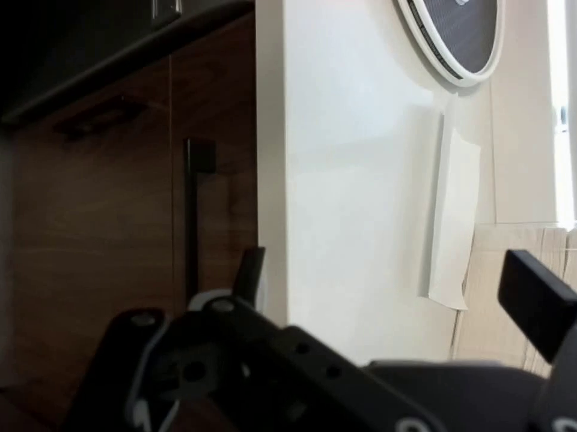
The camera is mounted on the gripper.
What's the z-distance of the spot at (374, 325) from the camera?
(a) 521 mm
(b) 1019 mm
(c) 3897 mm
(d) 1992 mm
(a)
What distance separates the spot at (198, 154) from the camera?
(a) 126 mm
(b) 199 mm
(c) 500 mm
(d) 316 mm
(c)
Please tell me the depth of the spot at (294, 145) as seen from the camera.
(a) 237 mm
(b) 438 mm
(b)
